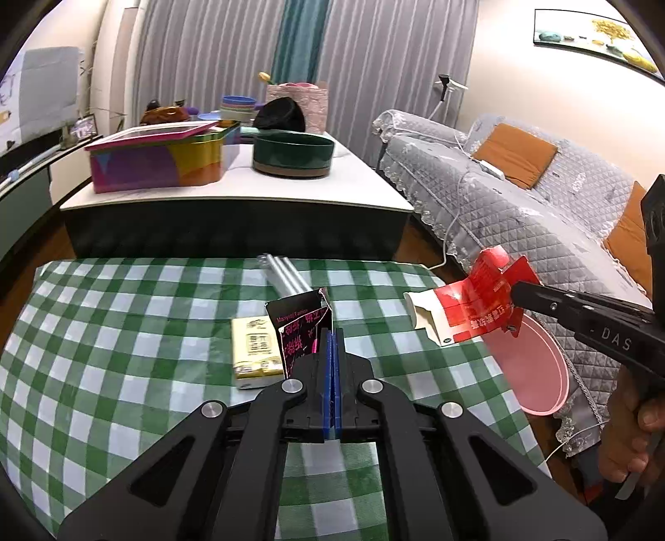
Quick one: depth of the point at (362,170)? 517 millimeters
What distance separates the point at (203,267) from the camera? 327 millimeters
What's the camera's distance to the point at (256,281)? 330 millimeters
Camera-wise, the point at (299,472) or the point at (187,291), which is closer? the point at (299,472)
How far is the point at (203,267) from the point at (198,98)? 2020 millimeters
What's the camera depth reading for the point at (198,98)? 1495 millimeters
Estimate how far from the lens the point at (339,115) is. 1882 millimeters
